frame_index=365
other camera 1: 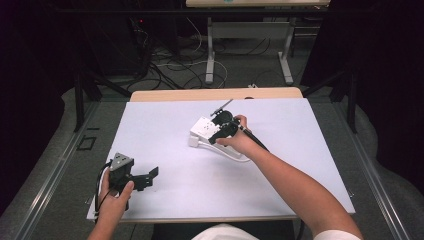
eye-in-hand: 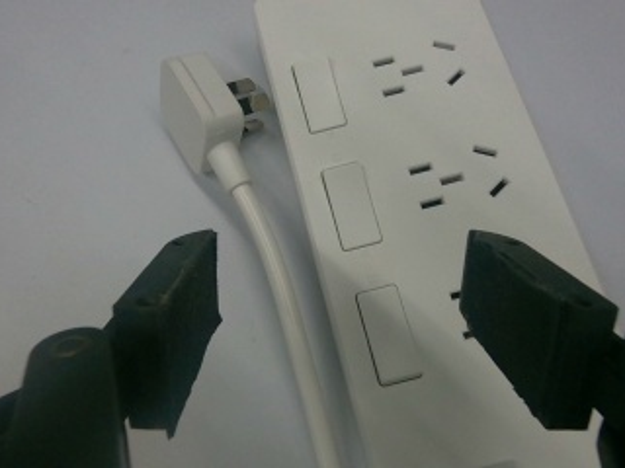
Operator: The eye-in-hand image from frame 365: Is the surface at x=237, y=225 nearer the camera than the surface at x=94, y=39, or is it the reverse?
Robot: surface at x=237, y=225
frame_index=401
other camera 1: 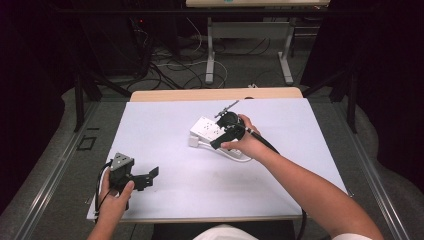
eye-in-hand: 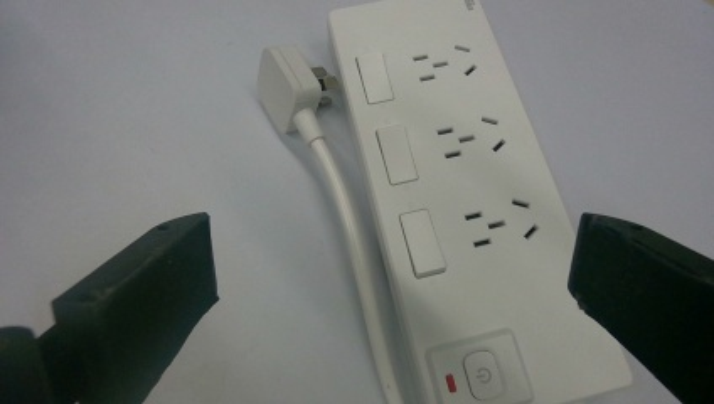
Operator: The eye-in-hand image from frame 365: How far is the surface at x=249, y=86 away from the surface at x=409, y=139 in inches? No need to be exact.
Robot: 3
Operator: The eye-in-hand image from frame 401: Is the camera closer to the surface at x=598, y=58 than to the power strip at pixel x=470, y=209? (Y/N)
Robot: N
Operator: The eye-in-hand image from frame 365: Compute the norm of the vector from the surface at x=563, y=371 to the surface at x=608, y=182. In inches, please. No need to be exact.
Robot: 5
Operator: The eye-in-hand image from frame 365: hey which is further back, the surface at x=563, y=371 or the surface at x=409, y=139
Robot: surface at x=409, y=139
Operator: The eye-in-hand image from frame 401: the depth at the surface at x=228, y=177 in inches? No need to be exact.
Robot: 8
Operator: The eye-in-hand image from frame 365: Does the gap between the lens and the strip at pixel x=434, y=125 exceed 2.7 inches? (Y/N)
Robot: Y
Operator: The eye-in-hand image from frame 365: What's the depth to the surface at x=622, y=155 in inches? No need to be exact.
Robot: 7
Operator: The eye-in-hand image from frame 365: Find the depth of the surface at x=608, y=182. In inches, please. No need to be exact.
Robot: 7
